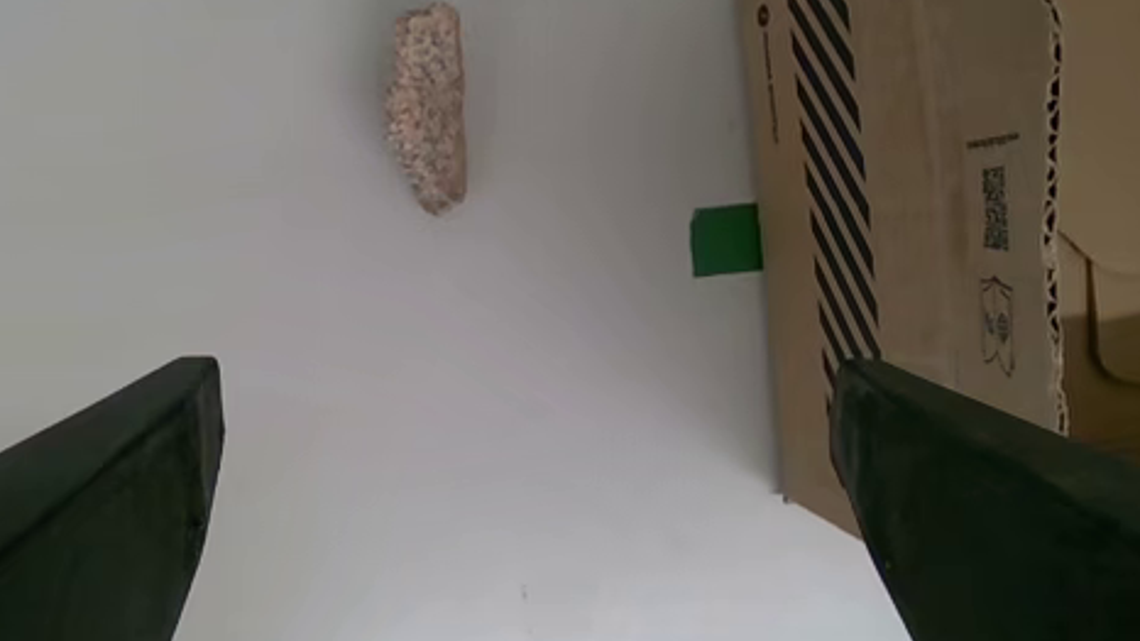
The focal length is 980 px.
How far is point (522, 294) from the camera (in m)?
0.35
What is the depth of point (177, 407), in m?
0.09
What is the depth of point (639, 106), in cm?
35.8
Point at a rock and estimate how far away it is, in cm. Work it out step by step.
Location: (424, 103)
Edges: (422, 11), (429, 212)
Size in the image = sqrt((429 - 422)**2 + (212 - 11)**2) = 201 px
True size ~ 6.7 cm
Depth = focal length * true size / size in the image = 980 * 6.7 / 201 = 32.7 cm
